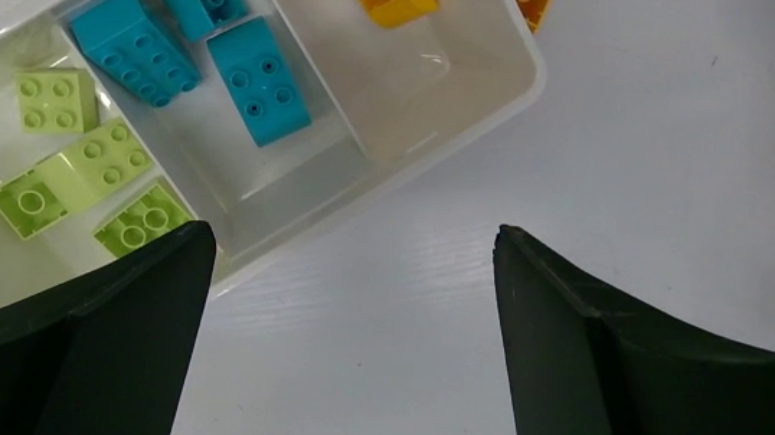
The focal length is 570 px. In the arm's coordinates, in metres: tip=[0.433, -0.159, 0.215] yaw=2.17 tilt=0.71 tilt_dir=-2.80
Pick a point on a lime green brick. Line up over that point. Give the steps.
Lime green brick: pixel (58, 104)
Where the gripper would land: (288, 137)
Gap right in the picture ≈ -0.119 m
Gap up in the picture ≈ 0.023 m
Picture right, in the arm's axes = (cos(yaw), sin(yaw)) = (cos(2.17), sin(2.17)) = (-0.564, 0.826)
Picture up, in the arm's axes = (-sin(yaw), cos(yaw)) = (-0.826, -0.564)
Move = gap right * picture right + gap up * picture up = -0.119 * (-0.564, 0.826) + 0.023 * (-0.826, -0.564) = (0.048, -0.111) m
Goal = tip + move = (0.433, -0.159) + (0.048, -0.111) = (0.481, -0.270) m
Distance to move = sqrt(0.048^2 + (-0.111)^2) = 0.121 m
Lined up already (within 0.02 m)? 0.121 >= 0.02, so no
